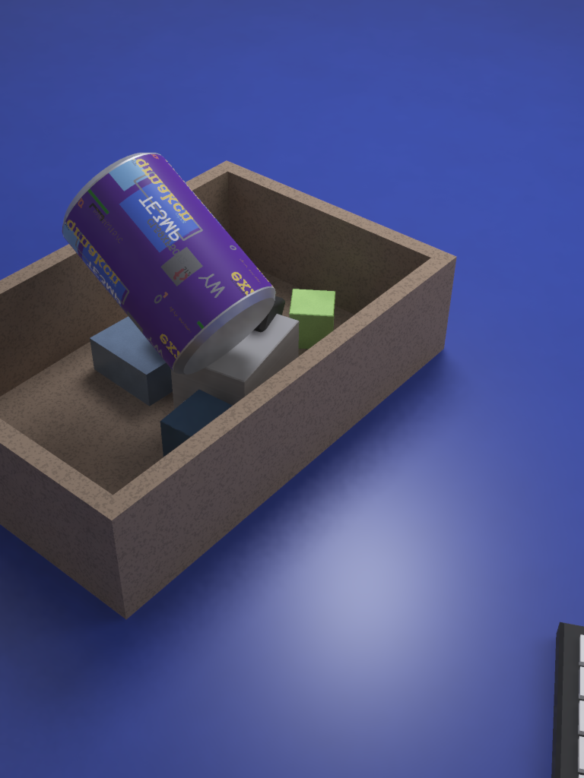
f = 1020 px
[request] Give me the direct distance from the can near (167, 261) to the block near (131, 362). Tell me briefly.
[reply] The Euclidean distance from the can near (167, 261) to the block near (131, 362) measures 11.5 centimetres.
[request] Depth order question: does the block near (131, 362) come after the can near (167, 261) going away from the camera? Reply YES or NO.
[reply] YES.
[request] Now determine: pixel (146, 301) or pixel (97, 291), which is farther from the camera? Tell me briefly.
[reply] Ranking pixel (146, 301) and pixel (97, 291) by depth, the farther comes out as pixel (97, 291).
